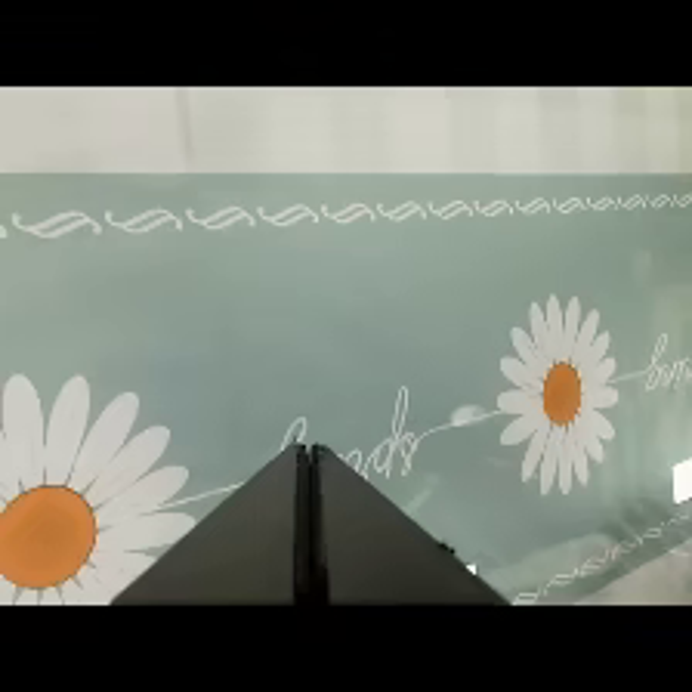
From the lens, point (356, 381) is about 35.5 centimetres away.
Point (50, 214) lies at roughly 27.1 centimetres from the camera.
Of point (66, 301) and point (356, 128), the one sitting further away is point (356, 128).
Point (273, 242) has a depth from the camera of 32.6 centimetres.
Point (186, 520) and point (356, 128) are 19.6 centimetres apart.
